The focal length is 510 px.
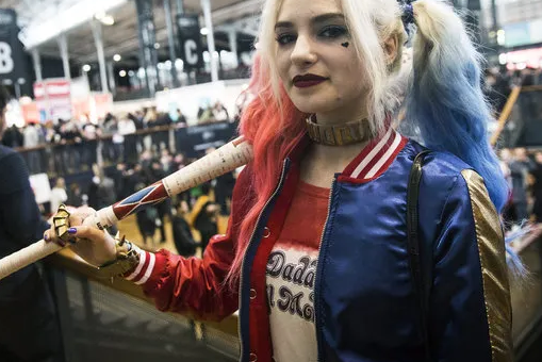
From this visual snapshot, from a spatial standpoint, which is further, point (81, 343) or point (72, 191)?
point (72, 191)

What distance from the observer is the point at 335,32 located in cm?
99

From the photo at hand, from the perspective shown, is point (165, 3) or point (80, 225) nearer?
point (80, 225)

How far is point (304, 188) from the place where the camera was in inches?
44.4

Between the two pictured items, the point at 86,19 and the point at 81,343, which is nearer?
the point at 81,343

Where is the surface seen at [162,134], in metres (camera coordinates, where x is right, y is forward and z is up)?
(-1.89, 8.76, 0.80)

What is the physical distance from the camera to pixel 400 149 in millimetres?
1014

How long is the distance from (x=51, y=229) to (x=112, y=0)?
1841 cm

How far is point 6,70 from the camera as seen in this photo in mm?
7473

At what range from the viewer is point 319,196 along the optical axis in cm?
109

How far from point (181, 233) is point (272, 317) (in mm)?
4847

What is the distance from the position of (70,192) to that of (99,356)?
507 cm

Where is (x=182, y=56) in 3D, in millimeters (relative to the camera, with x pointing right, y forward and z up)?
(-1907, 10857, 2676)

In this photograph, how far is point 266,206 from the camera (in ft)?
3.68

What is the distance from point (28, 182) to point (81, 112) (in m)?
16.2

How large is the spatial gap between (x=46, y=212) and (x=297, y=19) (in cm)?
435

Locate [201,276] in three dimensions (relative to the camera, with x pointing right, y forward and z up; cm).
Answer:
(-18, 130, -24)

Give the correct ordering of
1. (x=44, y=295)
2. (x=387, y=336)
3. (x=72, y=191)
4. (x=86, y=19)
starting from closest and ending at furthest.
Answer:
(x=387, y=336)
(x=44, y=295)
(x=72, y=191)
(x=86, y=19)

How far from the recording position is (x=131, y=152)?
26.7ft

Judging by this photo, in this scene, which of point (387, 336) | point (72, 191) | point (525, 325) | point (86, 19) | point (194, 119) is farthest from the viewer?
point (86, 19)

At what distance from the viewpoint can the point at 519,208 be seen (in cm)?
728

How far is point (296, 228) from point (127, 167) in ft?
23.1

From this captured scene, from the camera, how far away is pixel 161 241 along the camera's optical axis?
24.0 feet
